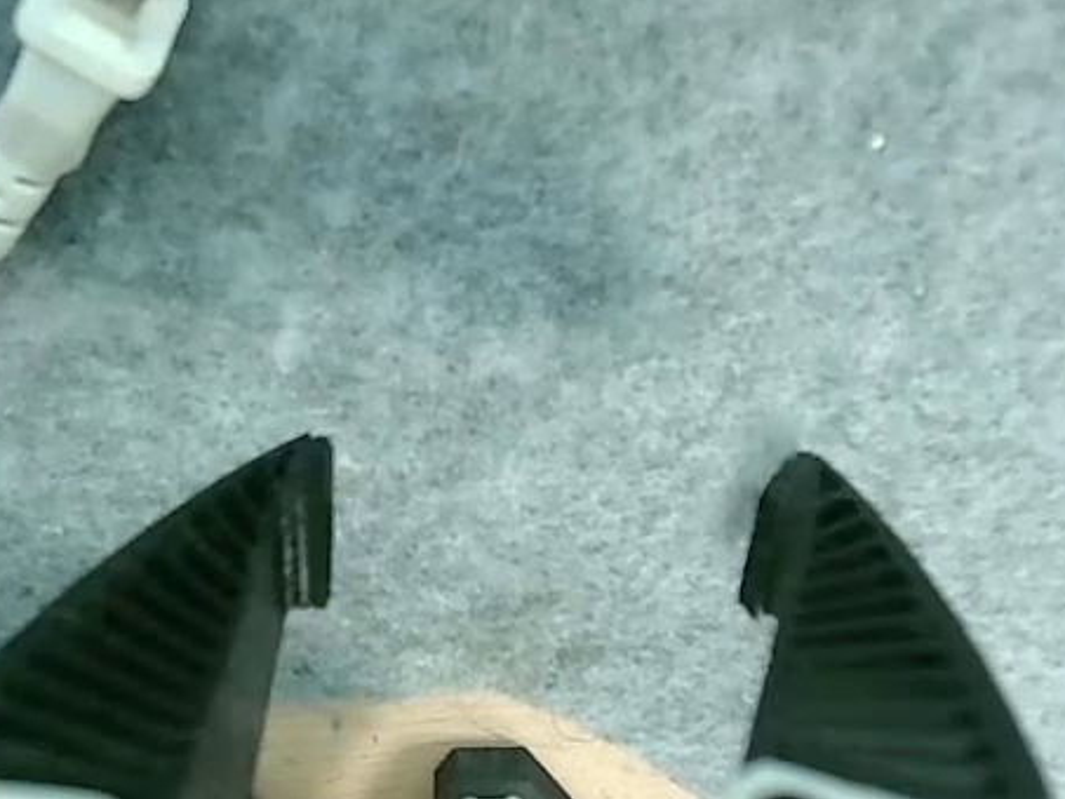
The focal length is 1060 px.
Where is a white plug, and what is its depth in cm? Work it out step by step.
Pixel: (97, 19)
Edges: (18, 34), (148, 87)
Apparent span = sqrt((148 - 18)**2 + (87 - 34)**2) = 140 px
True span ~ 1.3 cm
Distance = focal length * true span / apparent span = 1060 * 1.3 / 140 = 9.8 cm
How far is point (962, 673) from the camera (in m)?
0.086
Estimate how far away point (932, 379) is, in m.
0.140
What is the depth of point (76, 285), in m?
0.139
